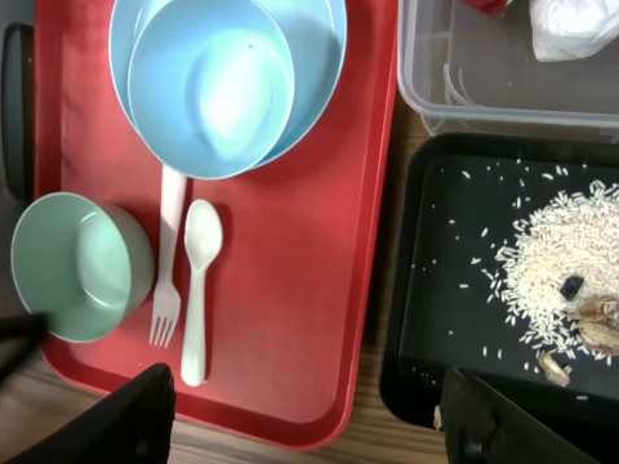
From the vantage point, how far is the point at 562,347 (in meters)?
0.275

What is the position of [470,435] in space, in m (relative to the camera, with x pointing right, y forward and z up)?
(0.031, 0.080, -0.039)

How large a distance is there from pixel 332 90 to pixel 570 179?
0.529 feet

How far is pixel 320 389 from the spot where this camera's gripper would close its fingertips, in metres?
0.248

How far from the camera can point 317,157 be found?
0.304 metres

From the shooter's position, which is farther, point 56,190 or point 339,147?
point 56,190

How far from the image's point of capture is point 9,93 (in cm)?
34.5

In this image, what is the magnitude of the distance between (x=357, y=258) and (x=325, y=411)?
0.126 meters

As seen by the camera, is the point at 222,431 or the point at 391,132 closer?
the point at 391,132

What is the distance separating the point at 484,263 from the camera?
28.2 cm

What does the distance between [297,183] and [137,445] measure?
0.810 ft

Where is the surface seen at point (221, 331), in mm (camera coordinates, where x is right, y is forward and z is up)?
(-73, 344, -82)

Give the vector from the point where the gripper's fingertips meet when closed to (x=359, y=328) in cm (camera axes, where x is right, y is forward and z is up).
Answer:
(3.6, 20.2, -3.3)

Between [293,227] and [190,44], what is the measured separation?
15.3cm

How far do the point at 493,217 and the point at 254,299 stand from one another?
185 millimetres

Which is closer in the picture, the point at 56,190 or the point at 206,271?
the point at 206,271

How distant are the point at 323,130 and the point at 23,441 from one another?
443 millimetres

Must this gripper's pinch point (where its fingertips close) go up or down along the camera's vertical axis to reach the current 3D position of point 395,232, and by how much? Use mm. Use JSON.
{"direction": "up", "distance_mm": 34}

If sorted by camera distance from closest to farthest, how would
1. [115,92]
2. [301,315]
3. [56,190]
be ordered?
[301,315]
[115,92]
[56,190]

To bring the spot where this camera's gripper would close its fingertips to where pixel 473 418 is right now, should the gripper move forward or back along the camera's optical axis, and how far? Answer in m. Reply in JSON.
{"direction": "back", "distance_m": 0.018}

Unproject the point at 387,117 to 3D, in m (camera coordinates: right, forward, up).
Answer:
(0.051, 0.274, 0.075)

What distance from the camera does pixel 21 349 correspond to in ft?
0.697

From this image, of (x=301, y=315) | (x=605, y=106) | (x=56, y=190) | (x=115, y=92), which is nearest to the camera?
(x=605, y=106)

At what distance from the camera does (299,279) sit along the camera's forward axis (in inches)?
12.56

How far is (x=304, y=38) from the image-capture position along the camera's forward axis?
0.945 feet

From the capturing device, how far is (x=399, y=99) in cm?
28.6

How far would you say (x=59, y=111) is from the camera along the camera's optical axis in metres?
0.362
